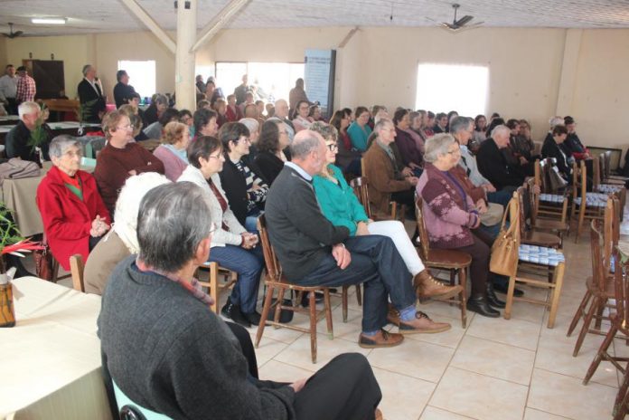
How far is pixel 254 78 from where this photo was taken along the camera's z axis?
12695mm

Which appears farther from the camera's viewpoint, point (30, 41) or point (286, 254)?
point (30, 41)

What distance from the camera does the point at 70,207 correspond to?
310 cm

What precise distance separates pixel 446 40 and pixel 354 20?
6.22 ft

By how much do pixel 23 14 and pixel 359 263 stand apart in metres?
10.9

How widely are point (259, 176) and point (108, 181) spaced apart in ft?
3.39

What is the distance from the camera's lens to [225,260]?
3029 mm

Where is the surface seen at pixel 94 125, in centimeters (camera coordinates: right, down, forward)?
(-321, -123, 777)

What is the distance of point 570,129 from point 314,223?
6.71 m

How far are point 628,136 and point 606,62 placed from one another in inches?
53.4

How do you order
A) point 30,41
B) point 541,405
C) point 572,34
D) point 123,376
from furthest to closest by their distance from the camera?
point 30,41 > point 572,34 > point 541,405 > point 123,376

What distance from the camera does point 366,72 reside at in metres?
11.3

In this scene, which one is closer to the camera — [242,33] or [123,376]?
[123,376]

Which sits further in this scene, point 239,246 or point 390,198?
point 390,198

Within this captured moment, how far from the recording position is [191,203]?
1323 millimetres

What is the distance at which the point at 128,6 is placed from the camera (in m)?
6.28

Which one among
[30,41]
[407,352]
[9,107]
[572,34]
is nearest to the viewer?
[407,352]

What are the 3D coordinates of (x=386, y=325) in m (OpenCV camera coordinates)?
(0.42, 0.68, 3.15)

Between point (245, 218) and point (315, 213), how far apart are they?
97cm

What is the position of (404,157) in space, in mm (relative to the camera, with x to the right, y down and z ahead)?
(1034, -597, 6133)

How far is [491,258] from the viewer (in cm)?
341

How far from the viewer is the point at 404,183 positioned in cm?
475

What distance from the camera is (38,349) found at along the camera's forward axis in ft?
4.92
